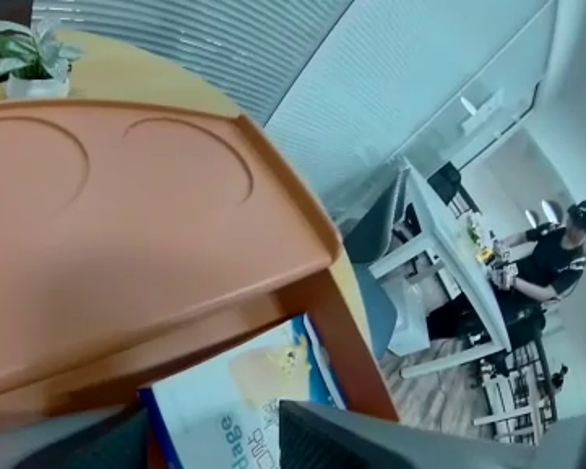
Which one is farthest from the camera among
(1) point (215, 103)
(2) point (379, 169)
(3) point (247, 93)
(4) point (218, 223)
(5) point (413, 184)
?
(2) point (379, 169)

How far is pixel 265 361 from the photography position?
0.402ft

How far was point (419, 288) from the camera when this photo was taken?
8.715 ft

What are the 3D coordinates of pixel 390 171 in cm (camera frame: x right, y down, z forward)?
(73.0, -47.8, 188.3)

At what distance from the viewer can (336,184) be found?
1753mm

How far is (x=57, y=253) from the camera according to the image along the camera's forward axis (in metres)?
0.06

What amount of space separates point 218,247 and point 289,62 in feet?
3.04

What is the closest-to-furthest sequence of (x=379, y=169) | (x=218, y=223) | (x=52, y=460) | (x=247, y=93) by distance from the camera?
1. (x=52, y=460)
2. (x=218, y=223)
3. (x=247, y=93)
4. (x=379, y=169)

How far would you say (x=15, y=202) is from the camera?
5.7 cm

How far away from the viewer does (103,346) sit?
0.05m

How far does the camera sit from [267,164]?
0.604 feet

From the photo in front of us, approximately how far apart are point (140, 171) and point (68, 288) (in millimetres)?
70

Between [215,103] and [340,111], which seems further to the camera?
[340,111]

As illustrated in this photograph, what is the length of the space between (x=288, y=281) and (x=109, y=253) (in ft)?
0.28

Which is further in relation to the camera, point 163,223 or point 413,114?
point 413,114

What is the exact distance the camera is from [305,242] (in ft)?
0.51

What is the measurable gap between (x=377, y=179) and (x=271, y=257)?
2.06 m

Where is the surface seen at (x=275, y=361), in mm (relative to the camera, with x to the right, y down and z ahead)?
(-8, 72, 128)

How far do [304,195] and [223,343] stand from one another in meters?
0.11

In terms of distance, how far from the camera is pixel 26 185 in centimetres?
6.3

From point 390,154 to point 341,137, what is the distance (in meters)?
0.64

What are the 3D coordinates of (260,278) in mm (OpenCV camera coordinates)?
(-15, 20, 113)

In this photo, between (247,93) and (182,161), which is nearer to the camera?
(182,161)
